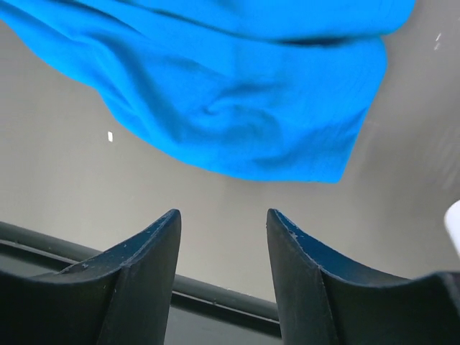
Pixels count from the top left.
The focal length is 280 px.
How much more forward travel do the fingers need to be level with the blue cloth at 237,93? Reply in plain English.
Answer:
The remaining forward travel before the fingers are even with the blue cloth at 237,93 is 7.9 cm.
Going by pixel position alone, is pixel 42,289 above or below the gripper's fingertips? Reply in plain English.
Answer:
In the shot, pixel 42,289 is below the gripper's fingertips.
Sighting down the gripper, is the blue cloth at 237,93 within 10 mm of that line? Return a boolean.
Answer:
False
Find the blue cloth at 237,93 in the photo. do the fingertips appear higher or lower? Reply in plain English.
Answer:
In the photo, the fingertips appear lower than the blue cloth at 237,93.
